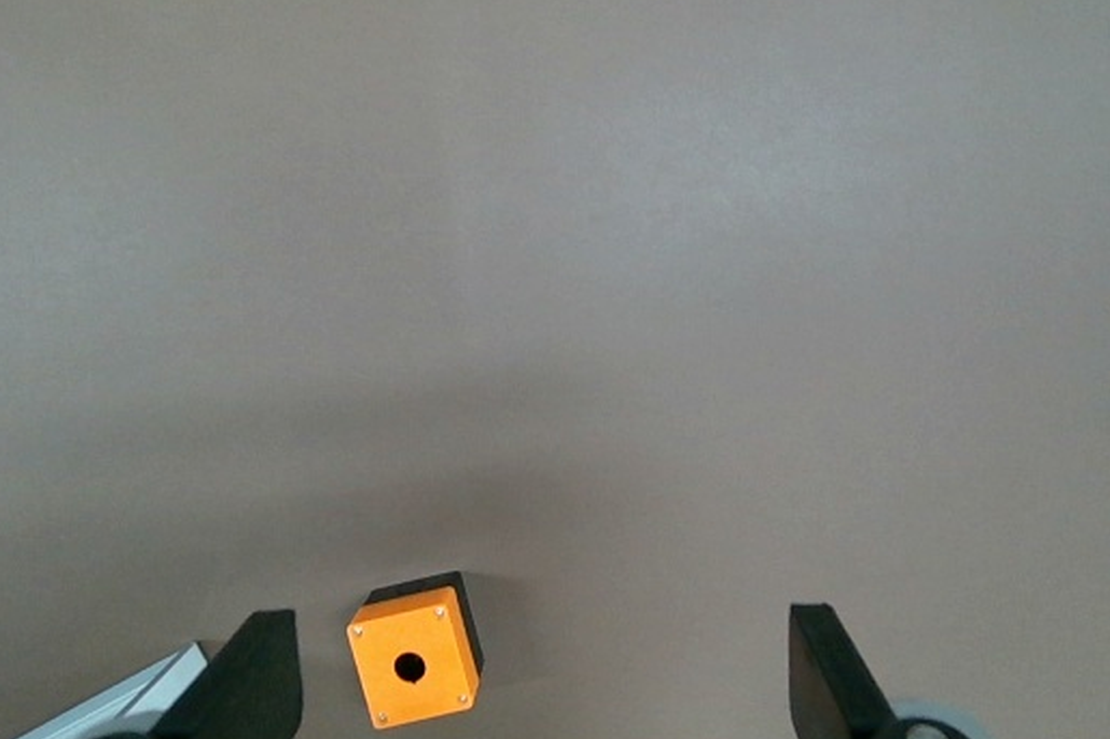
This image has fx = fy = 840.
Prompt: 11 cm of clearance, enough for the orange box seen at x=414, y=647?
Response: Yep.

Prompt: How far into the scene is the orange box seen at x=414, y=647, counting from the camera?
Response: 0.573 m.

